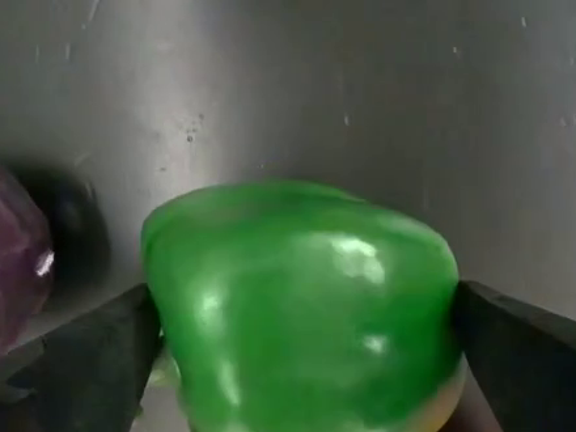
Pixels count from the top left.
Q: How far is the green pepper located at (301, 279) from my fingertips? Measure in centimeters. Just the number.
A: 2.7
